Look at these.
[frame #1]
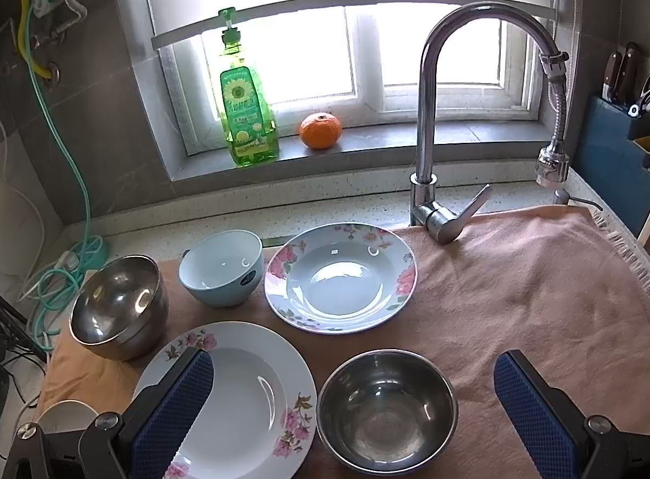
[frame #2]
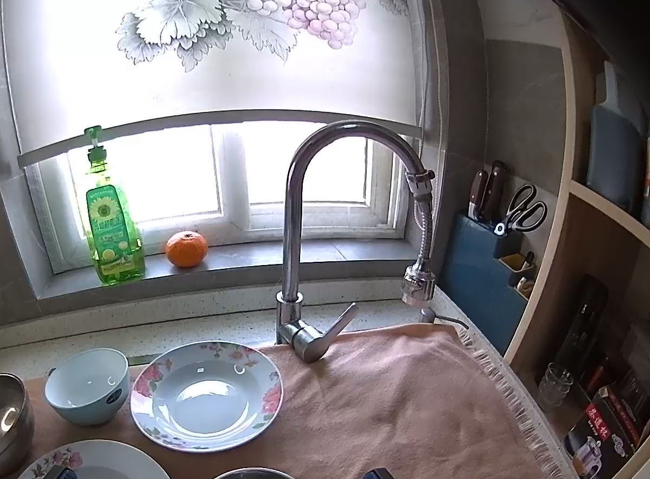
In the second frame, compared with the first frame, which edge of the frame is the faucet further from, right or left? Right.
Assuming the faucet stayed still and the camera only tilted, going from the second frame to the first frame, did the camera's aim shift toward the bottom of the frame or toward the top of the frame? Toward the bottom of the frame.
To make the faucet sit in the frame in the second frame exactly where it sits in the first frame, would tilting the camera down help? Yes.
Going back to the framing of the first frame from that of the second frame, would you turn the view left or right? Left.
